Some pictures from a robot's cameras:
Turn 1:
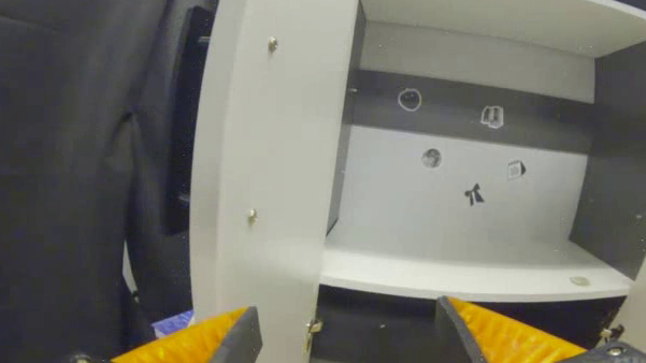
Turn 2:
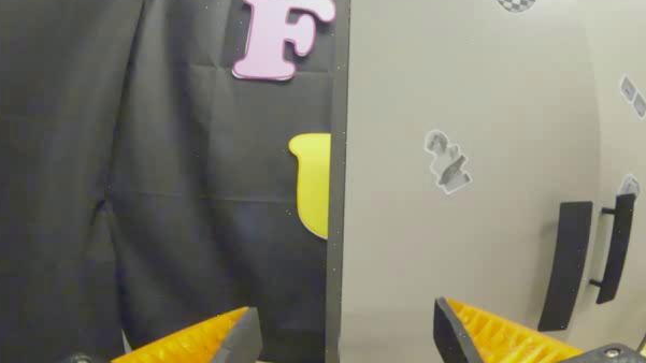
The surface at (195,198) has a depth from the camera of 86.5 centimetres.
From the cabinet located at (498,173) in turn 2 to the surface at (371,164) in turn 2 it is 13.1 centimetres.
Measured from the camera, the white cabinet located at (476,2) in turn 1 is 41.9 centimetres away.
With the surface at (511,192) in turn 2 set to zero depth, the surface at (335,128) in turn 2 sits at 7.1 centimetres.
